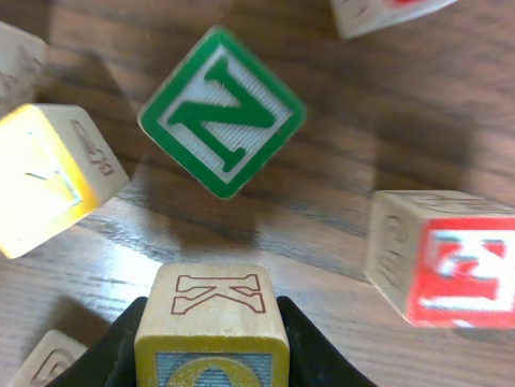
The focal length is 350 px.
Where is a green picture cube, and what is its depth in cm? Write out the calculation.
Position in the image: (221, 116)
Edges: (178, 163), (265, 66)
Size in pixels = sqrt((265 - 178)**2 + (163 - 66)**2) = 130 px
Real size ~ 3.0 cm
Depth = focal length * real size / size in pixels = 350 * 3.0 / 130 = 8.1 cm
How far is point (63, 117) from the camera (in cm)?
9.4
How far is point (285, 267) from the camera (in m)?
0.122
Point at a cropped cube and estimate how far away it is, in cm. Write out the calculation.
Position in the image: (35, 172)
Edges: (1, 121), (70, 225)
Size in pixels = sqrt((70 - 1)**2 + (225 - 121)**2) = 125 px
Real size ~ 3.0 cm
Depth = focal length * real size / size in pixels = 350 * 3.0 / 125 = 8.4 cm
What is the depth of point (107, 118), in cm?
11.3
